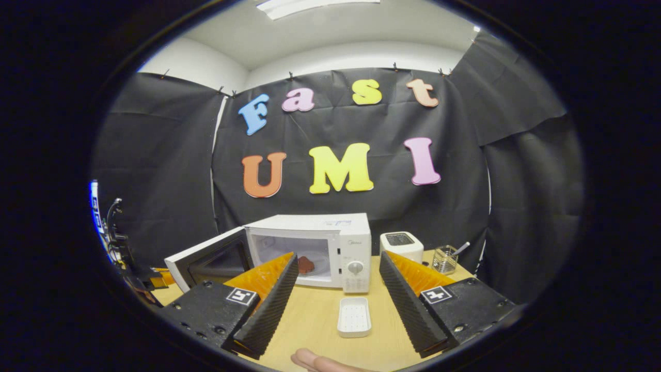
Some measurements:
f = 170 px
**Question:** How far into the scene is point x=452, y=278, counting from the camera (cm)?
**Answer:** The camera is 39.9cm from point x=452, y=278.

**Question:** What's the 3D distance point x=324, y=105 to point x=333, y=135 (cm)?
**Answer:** roughly 27.0cm

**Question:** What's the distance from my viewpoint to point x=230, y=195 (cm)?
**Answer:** The depth is 98.0cm.

